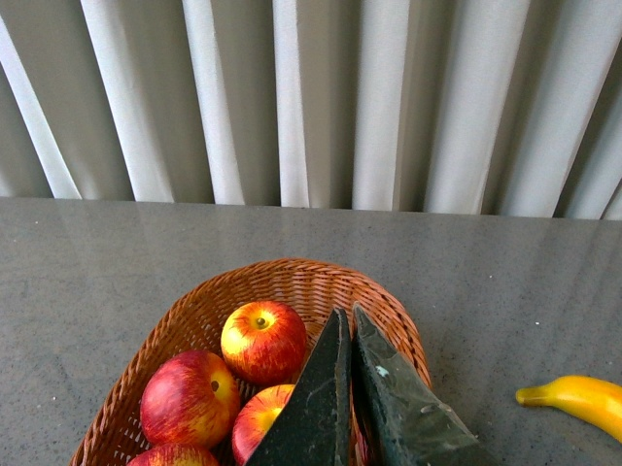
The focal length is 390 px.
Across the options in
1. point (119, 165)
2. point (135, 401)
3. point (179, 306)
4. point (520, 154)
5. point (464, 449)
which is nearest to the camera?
point (464, 449)

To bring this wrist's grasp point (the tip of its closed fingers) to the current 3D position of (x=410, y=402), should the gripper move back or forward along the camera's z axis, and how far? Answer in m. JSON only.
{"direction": "back", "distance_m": 0.035}

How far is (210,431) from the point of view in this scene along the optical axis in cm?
26.5

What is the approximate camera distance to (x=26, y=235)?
62.8cm

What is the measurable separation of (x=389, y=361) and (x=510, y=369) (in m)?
0.376

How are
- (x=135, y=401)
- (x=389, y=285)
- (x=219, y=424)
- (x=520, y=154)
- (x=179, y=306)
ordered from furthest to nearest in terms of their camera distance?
(x=520, y=154), (x=389, y=285), (x=179, y=306), (x=135, y=401), (x=219, y=424)

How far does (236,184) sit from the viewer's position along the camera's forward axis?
0.677 m

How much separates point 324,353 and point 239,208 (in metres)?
0.638

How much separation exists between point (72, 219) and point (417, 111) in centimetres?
60.6

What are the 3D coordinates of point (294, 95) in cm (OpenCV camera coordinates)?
(-2.2, -20.7, 55.9)

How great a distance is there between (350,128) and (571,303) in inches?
15.54

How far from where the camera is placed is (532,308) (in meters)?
0.462

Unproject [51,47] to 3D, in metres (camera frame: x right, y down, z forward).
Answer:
(-0.383, -0.283, 0.568)

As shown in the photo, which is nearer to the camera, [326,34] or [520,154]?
[326,34]

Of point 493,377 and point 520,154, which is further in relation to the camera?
point 520,154

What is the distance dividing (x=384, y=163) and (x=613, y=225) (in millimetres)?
390

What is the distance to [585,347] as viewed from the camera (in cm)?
40.9

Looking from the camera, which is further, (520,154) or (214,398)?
(520,154)

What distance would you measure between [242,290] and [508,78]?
0.453 metres

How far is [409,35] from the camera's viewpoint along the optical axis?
0.508 metres

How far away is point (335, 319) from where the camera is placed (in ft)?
0.302

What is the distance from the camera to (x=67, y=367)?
396 mm

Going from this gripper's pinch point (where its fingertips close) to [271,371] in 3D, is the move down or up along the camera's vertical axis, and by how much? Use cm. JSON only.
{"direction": "down", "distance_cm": 8.5}

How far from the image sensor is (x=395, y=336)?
0.342 m

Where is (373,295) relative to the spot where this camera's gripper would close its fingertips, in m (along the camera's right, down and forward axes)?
(0.053, 0.034, 0.274)

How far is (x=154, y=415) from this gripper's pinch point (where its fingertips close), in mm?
221

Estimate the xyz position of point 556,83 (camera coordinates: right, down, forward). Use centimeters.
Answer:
(34.3, -21.7, 53.5)
